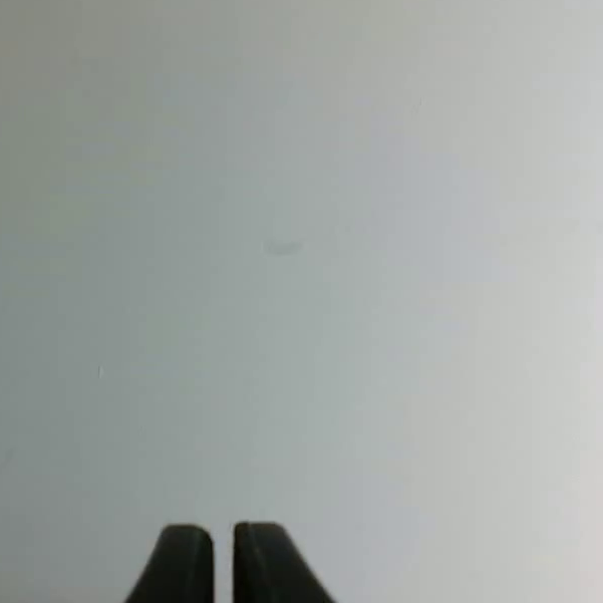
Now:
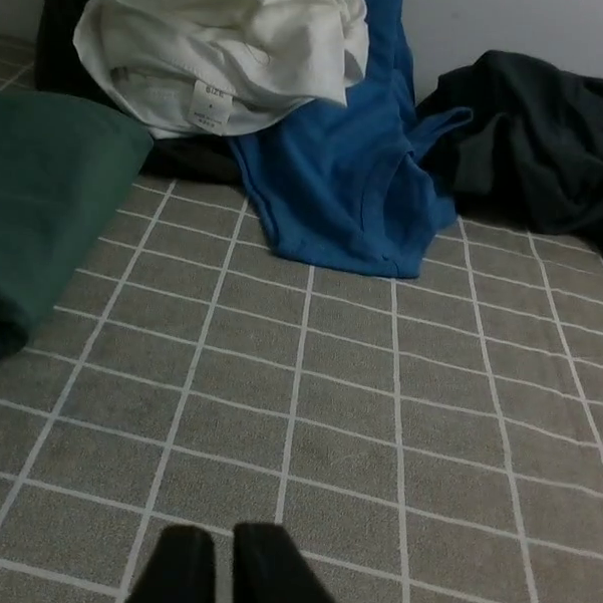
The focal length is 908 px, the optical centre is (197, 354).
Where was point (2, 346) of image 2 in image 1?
out of view
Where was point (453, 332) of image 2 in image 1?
out of view
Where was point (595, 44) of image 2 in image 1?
out of view
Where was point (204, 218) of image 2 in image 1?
out of view
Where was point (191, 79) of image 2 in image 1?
out of view
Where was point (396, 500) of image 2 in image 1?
out of view
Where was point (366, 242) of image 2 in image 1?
out of view
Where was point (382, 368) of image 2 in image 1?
out of view
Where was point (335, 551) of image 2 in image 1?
out of view
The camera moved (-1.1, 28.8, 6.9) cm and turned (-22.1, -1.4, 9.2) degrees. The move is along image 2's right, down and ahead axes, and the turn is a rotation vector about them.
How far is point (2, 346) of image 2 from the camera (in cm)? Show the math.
In image 1: out of view, so can't triangulate
Depth: about 37.7 cm
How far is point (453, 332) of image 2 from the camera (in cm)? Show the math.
In image 1: out of view, so can't triangulate
Depth: about 48.6 cm
